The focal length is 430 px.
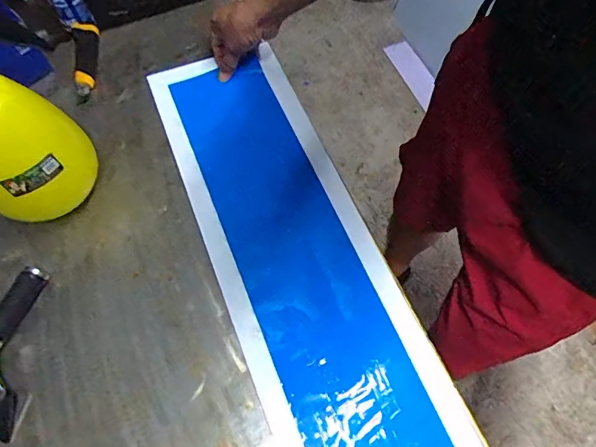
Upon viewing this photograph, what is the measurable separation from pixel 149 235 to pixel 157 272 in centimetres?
5.2

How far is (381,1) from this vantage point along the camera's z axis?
1.772 metres

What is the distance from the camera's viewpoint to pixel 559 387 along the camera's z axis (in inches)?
46.95

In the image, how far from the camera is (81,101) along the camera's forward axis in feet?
2.116

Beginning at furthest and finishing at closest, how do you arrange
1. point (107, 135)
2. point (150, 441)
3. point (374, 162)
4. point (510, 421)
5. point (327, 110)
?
point (327, 110) → point (374, 162) → point (510, 421) → point (107, 135) → point (150, 441)

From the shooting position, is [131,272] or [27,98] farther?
[131,272]

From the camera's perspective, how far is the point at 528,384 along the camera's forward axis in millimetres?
1198

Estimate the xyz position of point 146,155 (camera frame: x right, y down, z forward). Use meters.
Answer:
(-0.210, -0.094, 0.593)

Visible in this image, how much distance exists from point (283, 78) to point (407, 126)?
0.956 meters

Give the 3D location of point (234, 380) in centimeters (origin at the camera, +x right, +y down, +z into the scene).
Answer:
(-7.2, 17.8, 49.2)

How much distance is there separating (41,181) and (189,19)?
410 millimetres

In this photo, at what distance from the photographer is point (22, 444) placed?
1.474 ft

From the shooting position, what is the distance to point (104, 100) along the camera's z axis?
63.9 cm

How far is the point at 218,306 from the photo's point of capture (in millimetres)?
520

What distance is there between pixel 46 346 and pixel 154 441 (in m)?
0.169

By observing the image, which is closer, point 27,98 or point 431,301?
point 27,98

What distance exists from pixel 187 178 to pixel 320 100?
114.9cm

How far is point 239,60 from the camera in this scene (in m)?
0.645

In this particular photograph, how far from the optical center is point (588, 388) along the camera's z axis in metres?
1.187

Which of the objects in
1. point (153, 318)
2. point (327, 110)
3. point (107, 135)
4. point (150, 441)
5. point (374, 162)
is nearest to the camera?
point (150, 441)

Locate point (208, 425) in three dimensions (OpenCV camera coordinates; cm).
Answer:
(-9.7, 21.9, 47.2)

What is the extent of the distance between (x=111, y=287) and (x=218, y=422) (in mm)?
205

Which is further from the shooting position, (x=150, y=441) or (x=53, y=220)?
(x=53, y=220)
